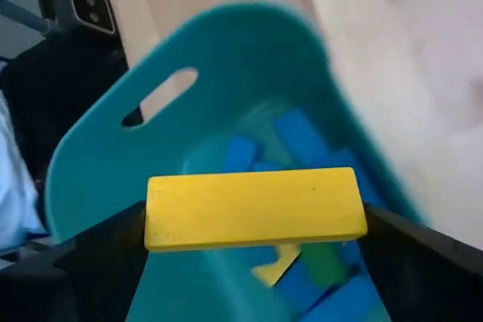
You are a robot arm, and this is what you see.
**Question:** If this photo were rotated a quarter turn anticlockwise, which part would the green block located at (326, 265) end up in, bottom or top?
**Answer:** top

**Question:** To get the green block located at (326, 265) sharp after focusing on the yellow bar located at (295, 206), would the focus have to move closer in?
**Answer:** no

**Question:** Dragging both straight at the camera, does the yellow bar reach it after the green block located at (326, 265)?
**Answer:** no

